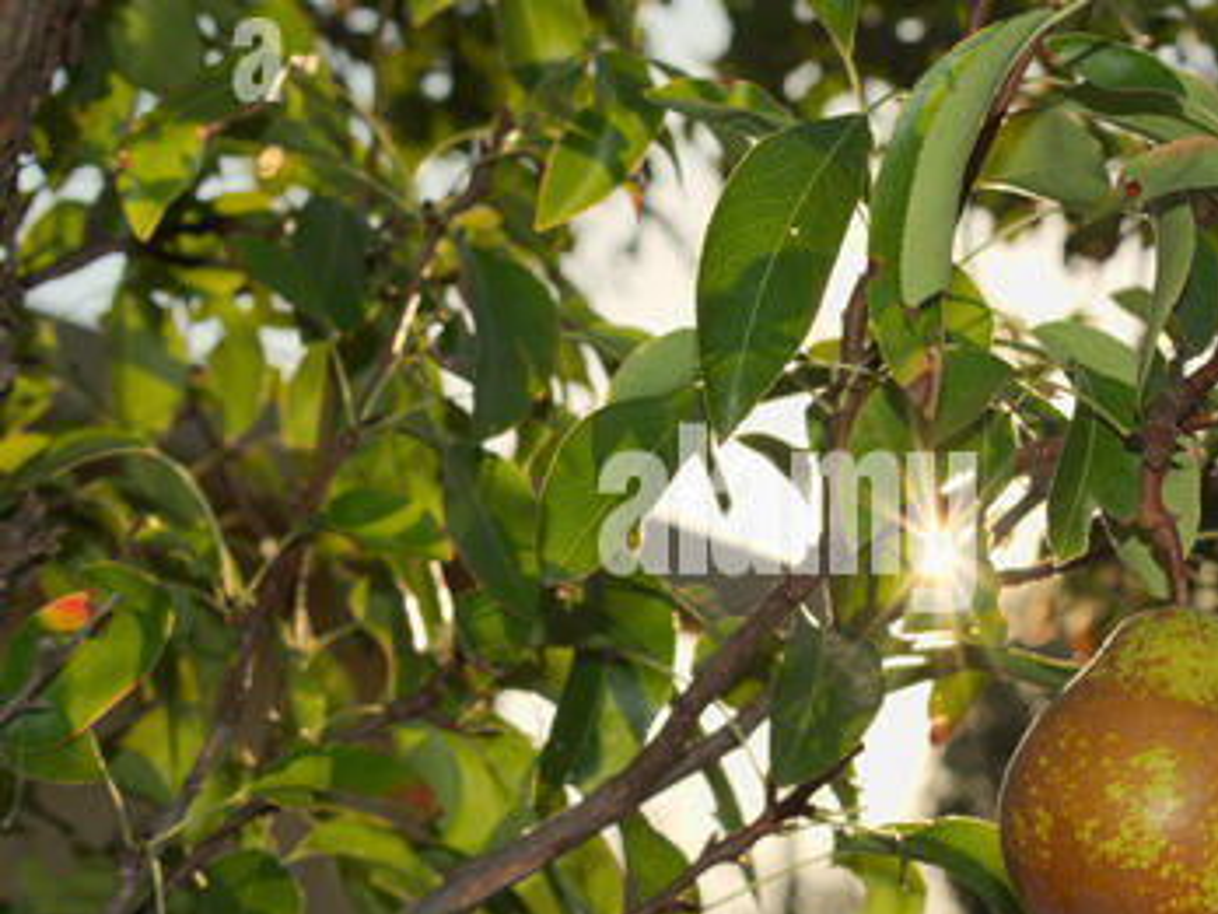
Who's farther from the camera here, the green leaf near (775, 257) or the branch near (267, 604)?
The branch.
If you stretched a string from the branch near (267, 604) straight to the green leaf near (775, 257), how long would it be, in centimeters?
30.2 centimeters.
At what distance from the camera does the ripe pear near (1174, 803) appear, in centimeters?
51.1 centimeters.
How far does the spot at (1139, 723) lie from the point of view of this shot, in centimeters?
52.5 centimeters.
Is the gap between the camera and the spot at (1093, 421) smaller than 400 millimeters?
No.
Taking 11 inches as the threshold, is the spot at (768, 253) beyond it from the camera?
Yes.
